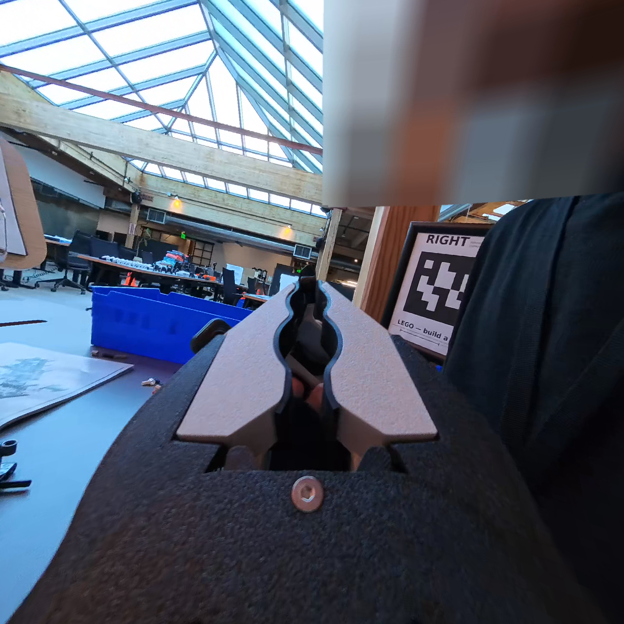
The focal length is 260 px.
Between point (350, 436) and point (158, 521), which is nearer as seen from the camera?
point (158, 521)

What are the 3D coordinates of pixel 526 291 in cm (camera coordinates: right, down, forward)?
(19.3, -1.9, 23.6)

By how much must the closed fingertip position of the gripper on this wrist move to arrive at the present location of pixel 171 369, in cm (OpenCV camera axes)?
(-23.3, 10.9, 28.3)

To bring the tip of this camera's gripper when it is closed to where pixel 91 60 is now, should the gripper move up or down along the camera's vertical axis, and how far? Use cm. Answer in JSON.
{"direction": "up", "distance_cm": 450.0}

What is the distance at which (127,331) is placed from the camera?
1.486 ft

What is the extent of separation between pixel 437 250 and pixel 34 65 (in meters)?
7.827

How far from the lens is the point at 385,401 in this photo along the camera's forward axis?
0.072 m

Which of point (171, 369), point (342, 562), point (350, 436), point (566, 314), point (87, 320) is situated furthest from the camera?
point (87, 320)

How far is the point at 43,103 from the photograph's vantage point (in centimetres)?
467.9

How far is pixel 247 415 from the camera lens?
0.068 m

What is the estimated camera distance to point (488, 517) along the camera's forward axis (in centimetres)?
5.0

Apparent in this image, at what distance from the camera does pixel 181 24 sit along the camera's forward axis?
440.2 cm

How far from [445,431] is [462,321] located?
278 millimetres

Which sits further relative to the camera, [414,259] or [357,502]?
[414,259]

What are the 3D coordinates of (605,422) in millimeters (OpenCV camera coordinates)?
(187, 70, 167)

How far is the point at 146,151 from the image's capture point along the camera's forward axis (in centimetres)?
490.7

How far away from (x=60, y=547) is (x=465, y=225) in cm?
67.8

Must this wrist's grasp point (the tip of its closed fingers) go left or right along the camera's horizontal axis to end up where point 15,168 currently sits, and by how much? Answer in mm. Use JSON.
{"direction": "left", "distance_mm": 499}

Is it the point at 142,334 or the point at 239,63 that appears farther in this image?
the point at 239,63

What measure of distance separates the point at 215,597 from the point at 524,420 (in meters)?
0.252

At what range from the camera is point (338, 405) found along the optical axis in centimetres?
7.1

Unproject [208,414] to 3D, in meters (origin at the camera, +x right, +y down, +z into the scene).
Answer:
(-0.027, 0.027, 0.068)

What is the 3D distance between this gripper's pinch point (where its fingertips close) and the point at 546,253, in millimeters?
233

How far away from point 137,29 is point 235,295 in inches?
197.34

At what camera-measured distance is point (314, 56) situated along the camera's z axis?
423.3 cm

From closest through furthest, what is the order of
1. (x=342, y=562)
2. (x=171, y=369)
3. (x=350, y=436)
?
(x=342, y=562) < (x=350, y=436) < (x=171, y=369)

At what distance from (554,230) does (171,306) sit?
1.681 feet
